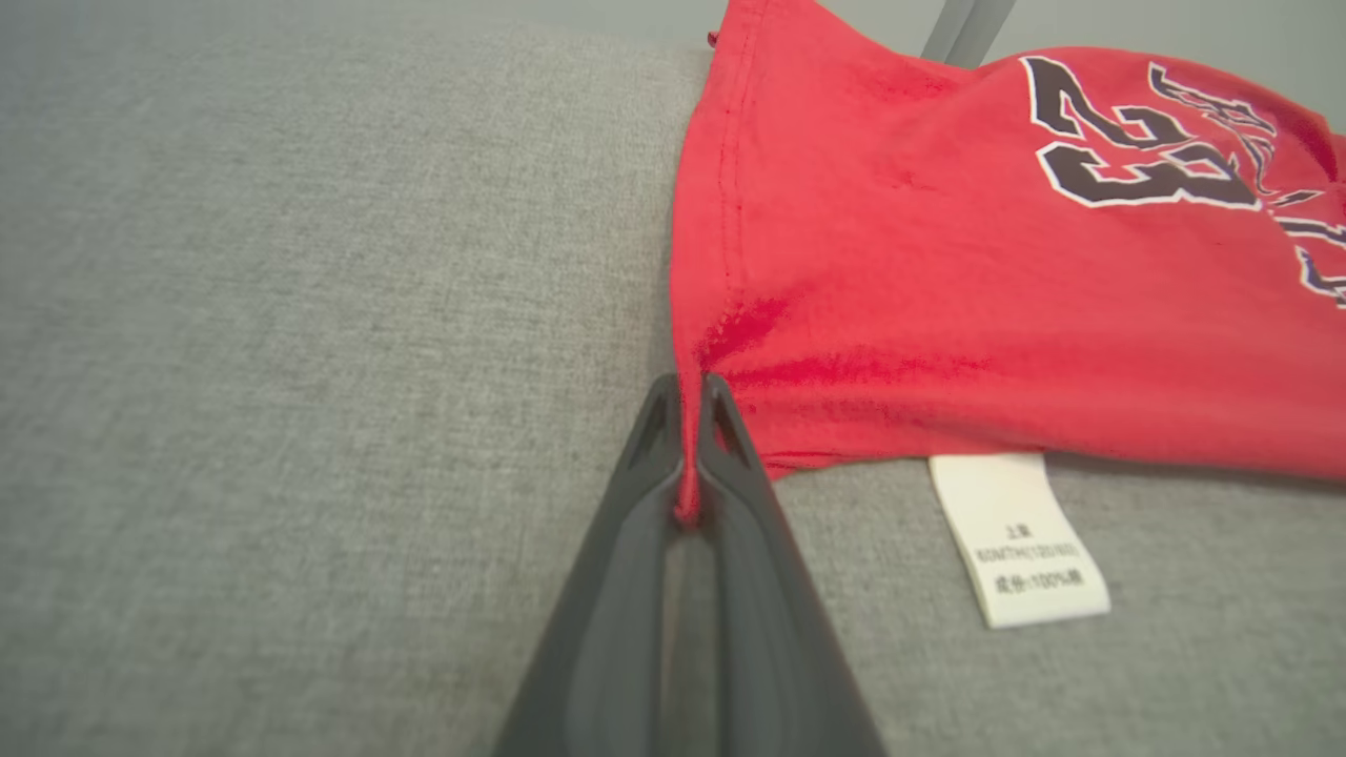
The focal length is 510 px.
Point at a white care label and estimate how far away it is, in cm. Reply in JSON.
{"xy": [1019, 535], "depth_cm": 9.7}
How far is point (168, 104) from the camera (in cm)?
14.7
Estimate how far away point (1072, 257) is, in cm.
15.7
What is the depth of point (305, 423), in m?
0.09
